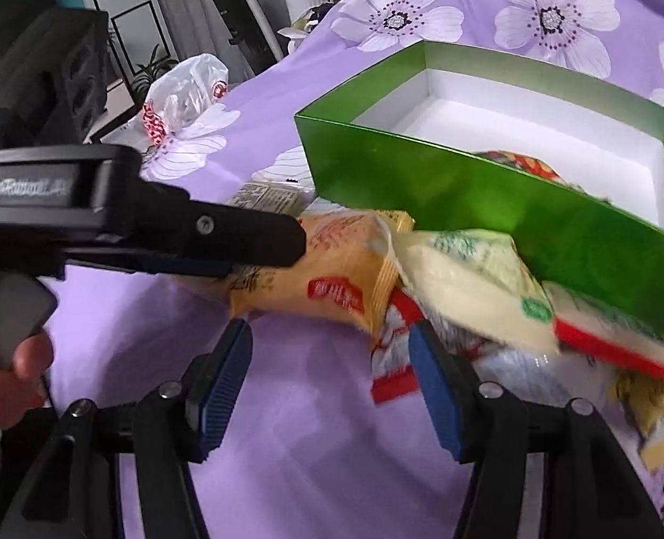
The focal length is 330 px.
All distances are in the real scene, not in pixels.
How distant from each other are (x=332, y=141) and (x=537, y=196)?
0.395ft

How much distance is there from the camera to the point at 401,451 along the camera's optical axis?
125mm

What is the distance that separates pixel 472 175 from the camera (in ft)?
0.461

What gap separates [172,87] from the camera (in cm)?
61.1

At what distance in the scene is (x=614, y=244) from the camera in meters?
0.108

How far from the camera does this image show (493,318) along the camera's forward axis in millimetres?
108

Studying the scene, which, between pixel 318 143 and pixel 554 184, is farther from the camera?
pixel 318 143

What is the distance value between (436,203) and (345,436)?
128 millimetres

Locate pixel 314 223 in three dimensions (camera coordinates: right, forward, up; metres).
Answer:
(-0.010, 0.181, 0.026)

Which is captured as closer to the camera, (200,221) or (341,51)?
(200,221)

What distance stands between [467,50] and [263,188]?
0.772ft

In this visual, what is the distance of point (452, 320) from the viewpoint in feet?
0.367

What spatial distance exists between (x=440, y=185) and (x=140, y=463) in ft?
0.548

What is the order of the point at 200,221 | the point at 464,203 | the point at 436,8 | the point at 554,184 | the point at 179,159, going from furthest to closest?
1. the point at 436,8
2. the point at 179,159
3. the point at 464,203
4. the point at 554,184
5. the point at 200,221

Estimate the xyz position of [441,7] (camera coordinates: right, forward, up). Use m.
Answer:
(0.192, 0.412, 0.452)

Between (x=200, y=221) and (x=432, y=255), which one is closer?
(x=200, y=221)

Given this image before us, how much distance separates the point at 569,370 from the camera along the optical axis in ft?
0.296

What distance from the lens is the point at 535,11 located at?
0.301 metres

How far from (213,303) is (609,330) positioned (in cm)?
20.1

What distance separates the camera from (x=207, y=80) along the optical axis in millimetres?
638

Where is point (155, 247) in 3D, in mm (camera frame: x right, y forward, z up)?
(-47, 78, 5)

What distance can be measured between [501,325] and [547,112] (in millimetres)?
257

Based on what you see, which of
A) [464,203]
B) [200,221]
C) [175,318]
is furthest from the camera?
[175,318]
